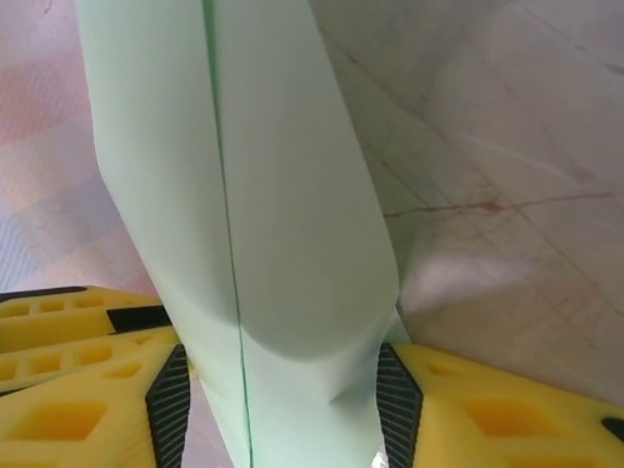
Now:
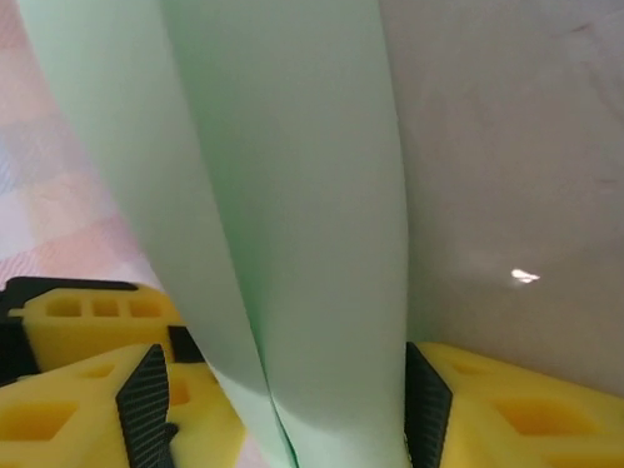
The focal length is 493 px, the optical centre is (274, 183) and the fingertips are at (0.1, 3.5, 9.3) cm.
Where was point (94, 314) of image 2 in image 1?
[40, 311]
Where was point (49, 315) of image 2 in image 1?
out of view
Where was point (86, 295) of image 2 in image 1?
[36, 300]
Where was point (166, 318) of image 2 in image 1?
[109, 304]
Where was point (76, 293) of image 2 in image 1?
[27, 300]
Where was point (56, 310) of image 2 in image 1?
[6, 313]
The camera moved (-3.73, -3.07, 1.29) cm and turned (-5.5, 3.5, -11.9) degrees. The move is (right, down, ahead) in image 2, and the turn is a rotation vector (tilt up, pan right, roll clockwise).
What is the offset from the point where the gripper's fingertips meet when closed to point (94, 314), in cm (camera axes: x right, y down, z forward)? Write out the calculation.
In image 1: (40, 311)
Lens distortion: small
Without the rotation = (40, 311) rotated by (5.5, -3.5, 11.9) degrees = (-11, 211)
Disparity in x = -11 − 94 = -105 px
Pixels from centre = -11 − 274 = -285 px
Depth = (focal length × move right − pixels from centre × move ahead) ÷ disparity = (493 × (-3.73) − (-285) × 1.29) ÷ (-105) = (-1838.89 − (-367.65)) ÷ (-105) = -1471.24 ÷ (-105) = 14.0 cm
Right of the camera = (x − centre x) × depth ÷ focal length = (94 − 274) × 14.0 ÷ 493 = -5.1 cm
Down from the camera = (y − centre y) × depth ÷ focal length = (314 − 183) × 14.0 ÷ 493 = 3.7 cm
Offset = (right, down, depth) − fingertips = (-5.1, 3.7, 14.0) − (0.1, 3.5, 9.3) = (-5.2, 0.2, 4.7) cm
Between the fingers? no
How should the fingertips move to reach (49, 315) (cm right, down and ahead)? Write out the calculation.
In image 1: out of view, so can't triangulate
Depth ≈ 13.7 cm
Right of the camera = (x − centre x) × depth ÷ focal length = (49 − 274) × 13.7 ÷ 493 = -6.3 cm
Down from the camera = (y − centre y) × depth ÷ focal length = (315 − 183) × 13.7 ÷ 493 = 3.7 cm
Offset = (right, down, depth) − fingertips = (-6.3, 3.7, 13.7) − (0.1, 3.5, 9.3) = (-6.4, 0.2, 4.4) cm
Between the fingers? no
